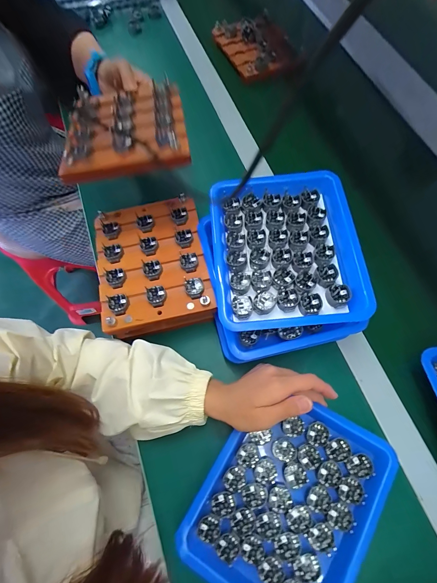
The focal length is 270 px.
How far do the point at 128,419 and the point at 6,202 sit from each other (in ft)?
1.791

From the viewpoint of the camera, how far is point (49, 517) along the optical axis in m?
0.219

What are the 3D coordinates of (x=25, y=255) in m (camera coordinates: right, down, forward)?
(-0.537, -0.089, 0.782)

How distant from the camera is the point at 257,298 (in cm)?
32.9

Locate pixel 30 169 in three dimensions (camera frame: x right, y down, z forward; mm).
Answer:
(-366, -228, 574)

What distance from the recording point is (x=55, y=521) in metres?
0.220

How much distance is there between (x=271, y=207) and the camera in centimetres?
38.7

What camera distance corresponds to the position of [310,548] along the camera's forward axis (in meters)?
0.252

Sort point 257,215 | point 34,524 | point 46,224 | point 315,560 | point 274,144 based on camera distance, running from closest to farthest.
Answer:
point 34,524, point 315,560, point 257,215, point 46,224, point 274,144

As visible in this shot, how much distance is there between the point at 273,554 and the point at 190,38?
1244 millimetres

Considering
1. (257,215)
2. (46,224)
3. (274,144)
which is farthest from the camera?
(274,144)

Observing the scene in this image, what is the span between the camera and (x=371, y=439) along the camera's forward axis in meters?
0.289

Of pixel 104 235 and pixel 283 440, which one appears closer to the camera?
pixel 283 440

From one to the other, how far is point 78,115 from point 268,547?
1.865ft

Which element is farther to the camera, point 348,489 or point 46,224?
point 46,224

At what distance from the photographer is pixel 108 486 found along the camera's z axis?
38.2 cm

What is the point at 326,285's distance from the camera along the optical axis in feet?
1.090

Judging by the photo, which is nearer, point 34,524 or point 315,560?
point 34,524

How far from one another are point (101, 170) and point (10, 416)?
264 millimetres

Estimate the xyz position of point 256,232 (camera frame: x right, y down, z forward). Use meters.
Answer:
(0.051, -0.071, 0.371)

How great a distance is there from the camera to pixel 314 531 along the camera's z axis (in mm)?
260

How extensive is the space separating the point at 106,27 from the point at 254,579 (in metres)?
1.044

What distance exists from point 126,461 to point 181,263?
13.67 inches
